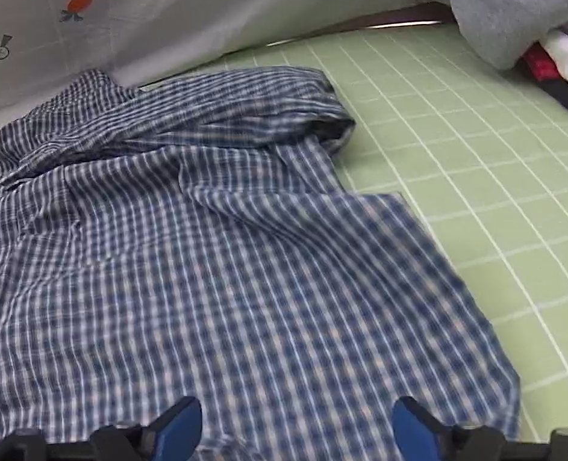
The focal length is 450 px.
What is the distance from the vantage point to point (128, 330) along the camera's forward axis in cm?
27.7

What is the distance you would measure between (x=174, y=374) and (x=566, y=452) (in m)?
0.23

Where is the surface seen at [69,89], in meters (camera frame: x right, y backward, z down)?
(-0.307, -0.575, -0.211)

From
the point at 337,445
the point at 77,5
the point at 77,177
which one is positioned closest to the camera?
the point at 337,445

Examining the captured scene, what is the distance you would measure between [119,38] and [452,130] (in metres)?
0.45

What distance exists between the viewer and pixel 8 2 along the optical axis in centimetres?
45.3

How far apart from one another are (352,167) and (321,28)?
0.34 m

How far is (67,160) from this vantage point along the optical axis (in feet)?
1.30

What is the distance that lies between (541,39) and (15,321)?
56.7 centimetres

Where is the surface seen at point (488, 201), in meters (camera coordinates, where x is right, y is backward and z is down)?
(0.157, -0.323, -0.026)

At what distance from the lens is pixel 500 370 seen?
0.20 metres

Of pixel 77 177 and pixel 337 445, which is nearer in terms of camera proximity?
pixel 337 445

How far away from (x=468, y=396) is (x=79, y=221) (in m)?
0.34

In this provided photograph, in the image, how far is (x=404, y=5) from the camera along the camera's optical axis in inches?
23.41

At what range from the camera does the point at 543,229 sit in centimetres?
29.4

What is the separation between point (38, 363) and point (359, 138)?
32.8cm

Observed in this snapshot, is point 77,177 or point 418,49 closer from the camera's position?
point 77,177

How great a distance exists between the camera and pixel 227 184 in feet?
1.19

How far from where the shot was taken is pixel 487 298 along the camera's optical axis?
10.23 inches

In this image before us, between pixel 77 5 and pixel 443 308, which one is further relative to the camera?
pixel 77 5

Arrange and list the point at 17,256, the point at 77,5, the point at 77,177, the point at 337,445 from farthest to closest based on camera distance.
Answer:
the point at 77,5 → the point at 77,177 → the point at 17,256 → the point at 337,445

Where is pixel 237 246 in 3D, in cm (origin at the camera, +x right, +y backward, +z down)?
(-3.3, -31.7, 1.1)

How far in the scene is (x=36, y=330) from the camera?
0.28 metres
